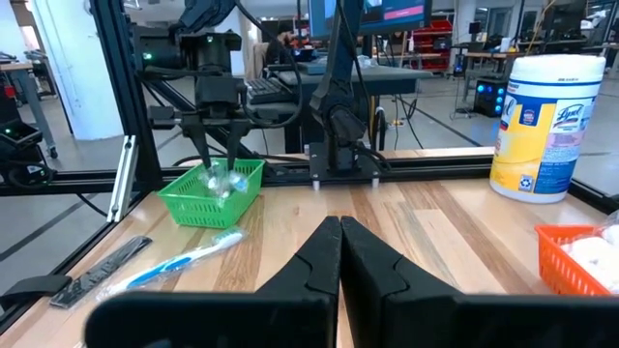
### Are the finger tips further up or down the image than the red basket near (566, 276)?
up

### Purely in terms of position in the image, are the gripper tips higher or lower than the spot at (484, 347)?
higher

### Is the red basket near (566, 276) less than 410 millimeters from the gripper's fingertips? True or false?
true

